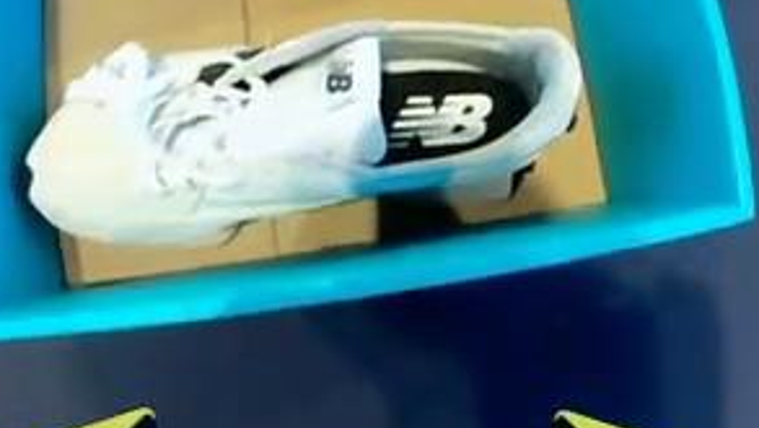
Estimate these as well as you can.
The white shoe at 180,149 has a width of 0.072 meters.
